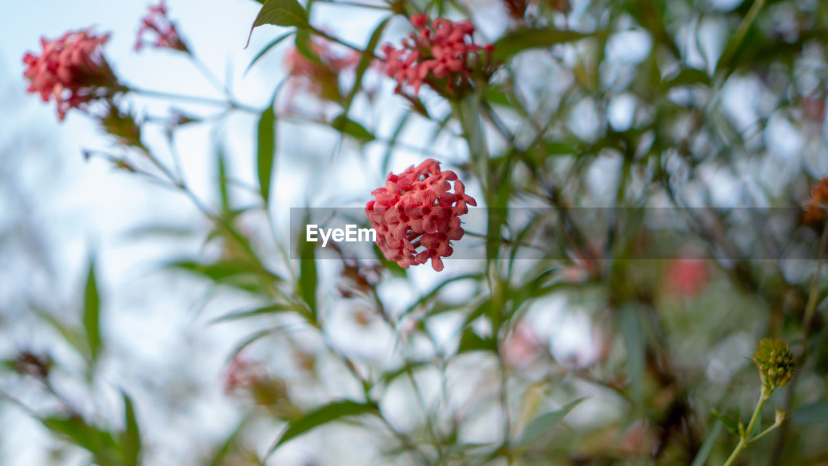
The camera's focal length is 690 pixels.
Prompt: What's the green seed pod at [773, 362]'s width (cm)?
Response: 1.3 cm

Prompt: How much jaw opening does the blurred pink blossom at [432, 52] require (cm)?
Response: 4.6 cm

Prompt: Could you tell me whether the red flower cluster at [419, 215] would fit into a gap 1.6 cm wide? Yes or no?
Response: no

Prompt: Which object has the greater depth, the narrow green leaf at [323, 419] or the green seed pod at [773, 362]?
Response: the narrow green leaf

